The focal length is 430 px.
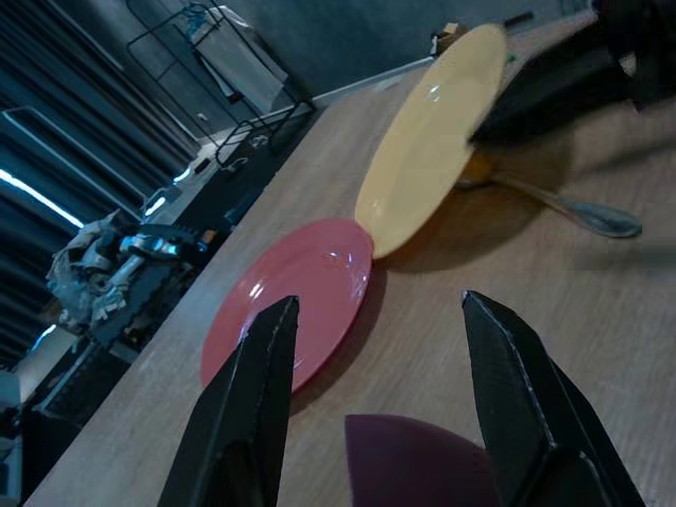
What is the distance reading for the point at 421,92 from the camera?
0.425 meters

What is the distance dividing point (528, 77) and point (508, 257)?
0.362ft

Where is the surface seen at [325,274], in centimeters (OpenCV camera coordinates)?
(-1.6, 2.0, 40.2)

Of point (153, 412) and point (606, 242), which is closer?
point (606, 242)

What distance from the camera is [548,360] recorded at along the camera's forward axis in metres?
0.080

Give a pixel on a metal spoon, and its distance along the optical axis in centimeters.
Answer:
(575, 210), 27.2 centimeters

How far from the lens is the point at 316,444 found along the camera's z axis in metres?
0.291

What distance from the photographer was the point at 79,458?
19.92 inches

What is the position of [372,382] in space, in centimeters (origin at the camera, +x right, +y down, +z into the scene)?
(1.9, 8.8, 29.3)

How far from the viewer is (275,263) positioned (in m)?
0.463

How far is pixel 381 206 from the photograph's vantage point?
40.9 cm

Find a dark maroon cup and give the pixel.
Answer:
(421, 465)

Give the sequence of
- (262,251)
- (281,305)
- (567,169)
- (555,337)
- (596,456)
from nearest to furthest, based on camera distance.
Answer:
(596,456), (281,305), (555,337), (567,169), (262,251)

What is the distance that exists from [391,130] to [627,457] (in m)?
0.344

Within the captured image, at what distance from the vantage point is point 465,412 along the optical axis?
237 millimetres

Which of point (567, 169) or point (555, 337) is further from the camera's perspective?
point (567, 169)

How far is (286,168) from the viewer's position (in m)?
0.667

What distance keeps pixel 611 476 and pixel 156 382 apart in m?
0.518

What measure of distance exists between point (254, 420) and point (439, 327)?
0.756ft
